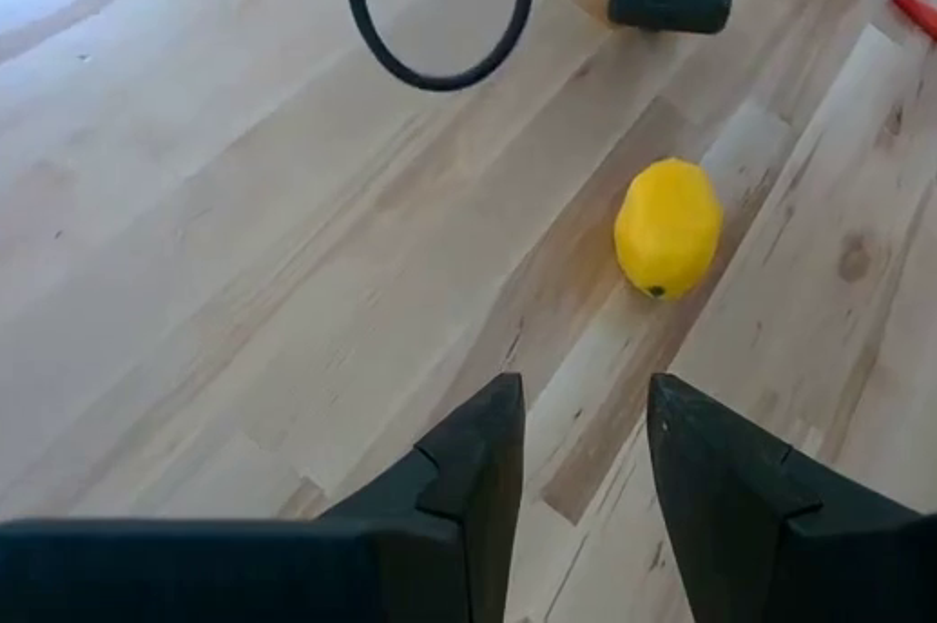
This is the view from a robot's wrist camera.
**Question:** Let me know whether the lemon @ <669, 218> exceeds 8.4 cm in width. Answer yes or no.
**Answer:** no

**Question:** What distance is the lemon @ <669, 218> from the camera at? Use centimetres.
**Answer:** Roughly 25.7 cm.

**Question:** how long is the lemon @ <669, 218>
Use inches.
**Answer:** Probably 2.5 in.

